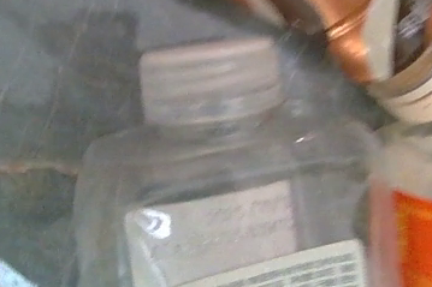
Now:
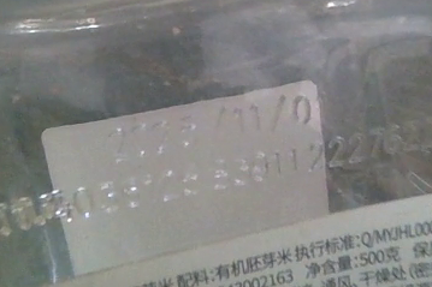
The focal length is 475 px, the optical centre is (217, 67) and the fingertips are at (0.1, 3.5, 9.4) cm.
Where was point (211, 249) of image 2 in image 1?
[244, 269]
